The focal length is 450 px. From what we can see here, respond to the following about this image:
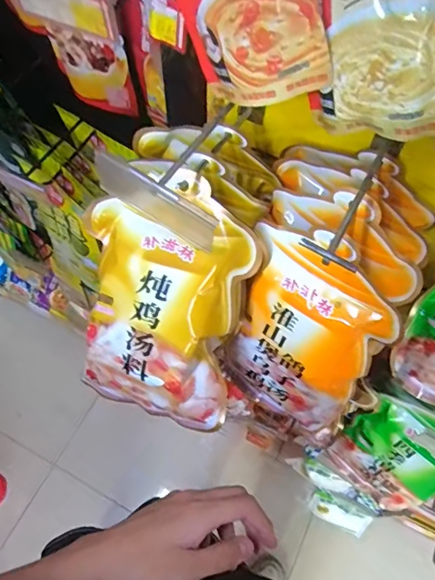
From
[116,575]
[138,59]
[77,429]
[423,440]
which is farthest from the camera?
[77,429]

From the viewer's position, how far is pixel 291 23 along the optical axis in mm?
267

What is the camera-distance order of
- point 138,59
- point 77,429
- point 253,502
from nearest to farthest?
point 253,502, point 138,59, point 77,429

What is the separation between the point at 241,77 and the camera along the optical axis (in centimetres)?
30.1

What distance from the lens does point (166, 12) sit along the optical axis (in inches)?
13.34

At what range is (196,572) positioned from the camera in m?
0.36

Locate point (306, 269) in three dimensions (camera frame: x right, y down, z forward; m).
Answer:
(0.072, -0.017, 0.365)

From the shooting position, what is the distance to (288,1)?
260 millimetres

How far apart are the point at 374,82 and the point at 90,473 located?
1465 millimetres

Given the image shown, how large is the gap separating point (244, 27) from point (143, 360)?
250 millimetres

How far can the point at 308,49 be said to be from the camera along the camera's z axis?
279mm

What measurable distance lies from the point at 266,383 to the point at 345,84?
0.882ft

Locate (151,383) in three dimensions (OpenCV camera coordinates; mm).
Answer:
(-55, 78, 368)

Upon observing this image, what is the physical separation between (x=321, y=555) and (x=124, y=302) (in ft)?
3.99

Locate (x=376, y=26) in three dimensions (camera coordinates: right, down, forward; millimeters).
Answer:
(90, -150, 254)

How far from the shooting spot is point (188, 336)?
1.164ft

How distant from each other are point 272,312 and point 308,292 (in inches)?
1.51

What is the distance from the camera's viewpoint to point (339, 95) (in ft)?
0.95

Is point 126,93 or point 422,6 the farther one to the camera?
point 126,93

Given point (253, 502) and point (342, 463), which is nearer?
point (253, 502)

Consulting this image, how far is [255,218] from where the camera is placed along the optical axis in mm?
394

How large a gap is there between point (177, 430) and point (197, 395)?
1256 millimetres

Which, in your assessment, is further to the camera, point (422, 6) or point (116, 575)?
point (116, 575)
